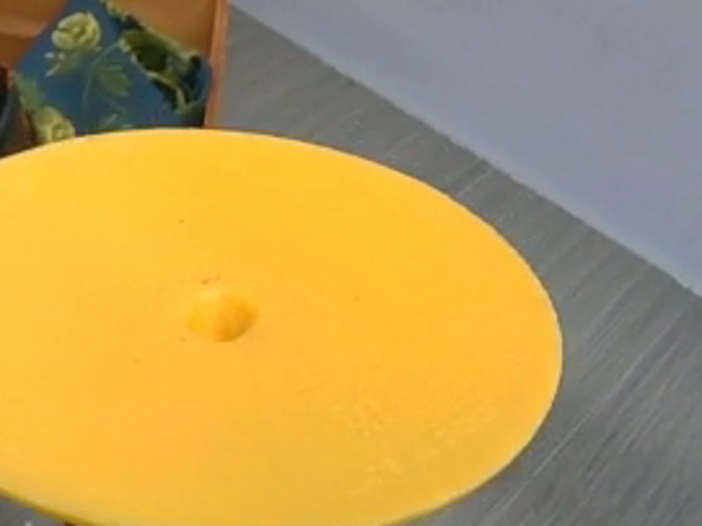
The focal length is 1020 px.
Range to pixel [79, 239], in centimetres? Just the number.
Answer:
12.0
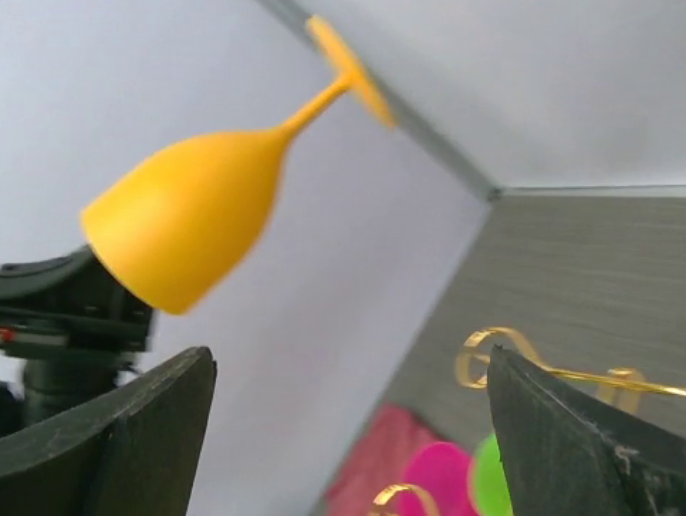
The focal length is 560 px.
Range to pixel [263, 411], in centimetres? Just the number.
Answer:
89.4
